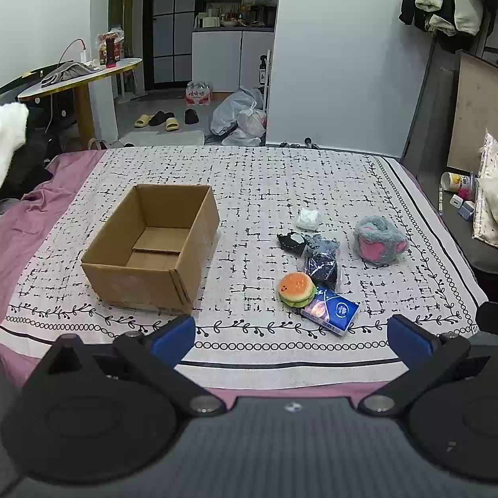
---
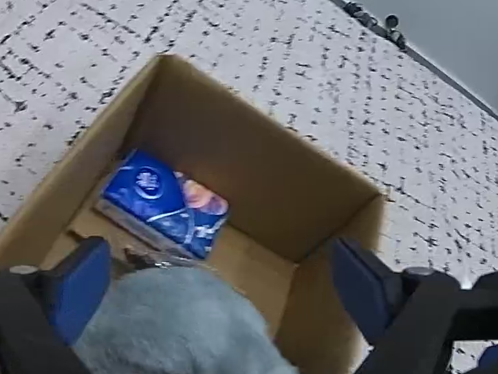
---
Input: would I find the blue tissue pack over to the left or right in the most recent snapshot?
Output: left
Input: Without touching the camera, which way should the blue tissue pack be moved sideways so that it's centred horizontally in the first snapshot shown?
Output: left
